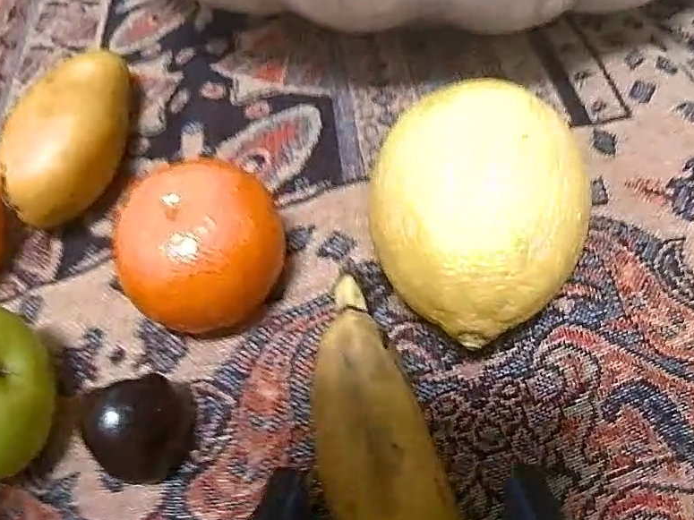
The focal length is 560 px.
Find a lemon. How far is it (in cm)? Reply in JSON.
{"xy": [482, 208], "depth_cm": 10.9}
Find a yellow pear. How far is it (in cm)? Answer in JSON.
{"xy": [65, 136], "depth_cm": 14.0}
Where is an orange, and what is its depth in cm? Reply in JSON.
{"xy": [200, 243], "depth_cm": 12.2}
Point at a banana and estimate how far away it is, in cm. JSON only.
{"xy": [397, 507], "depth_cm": 10.3}
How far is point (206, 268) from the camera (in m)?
0.12
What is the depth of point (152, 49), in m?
0.20
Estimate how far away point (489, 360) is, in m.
0.14
